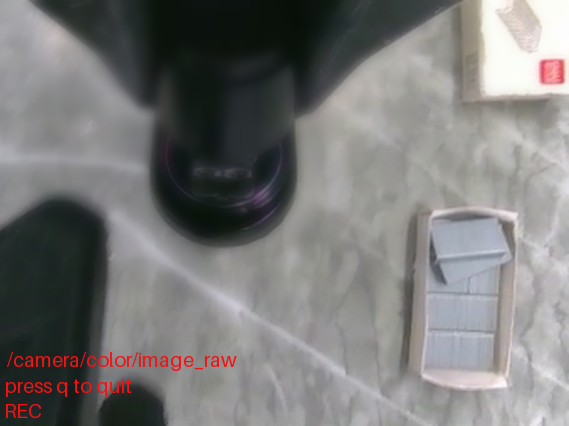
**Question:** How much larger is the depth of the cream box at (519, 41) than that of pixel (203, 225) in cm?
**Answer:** 6.8 cm.

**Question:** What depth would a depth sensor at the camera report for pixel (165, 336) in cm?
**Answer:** 23.1 cm.

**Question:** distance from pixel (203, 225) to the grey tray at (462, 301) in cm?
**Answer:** 11.8 cm.

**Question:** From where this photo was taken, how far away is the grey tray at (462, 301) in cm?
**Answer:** 23.9 cm.

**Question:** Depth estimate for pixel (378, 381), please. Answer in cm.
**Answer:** 24.2 cm.

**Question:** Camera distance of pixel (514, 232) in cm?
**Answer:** 24.1 cm.

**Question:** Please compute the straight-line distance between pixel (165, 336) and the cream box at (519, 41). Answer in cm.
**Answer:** 15.5 cm.

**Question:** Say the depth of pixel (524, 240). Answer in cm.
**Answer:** 24.6 cm.

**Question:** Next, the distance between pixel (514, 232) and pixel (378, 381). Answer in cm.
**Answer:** 7.0 cm.

